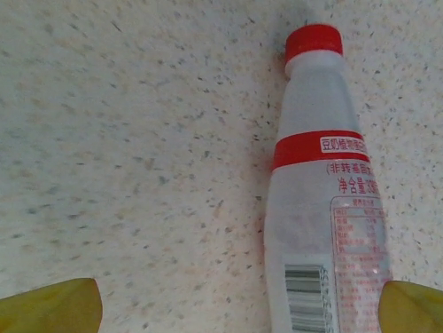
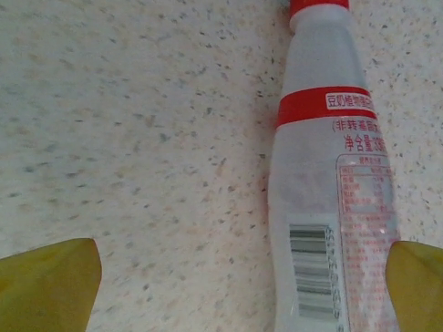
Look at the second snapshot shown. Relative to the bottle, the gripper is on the left.
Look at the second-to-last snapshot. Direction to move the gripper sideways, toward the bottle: right.
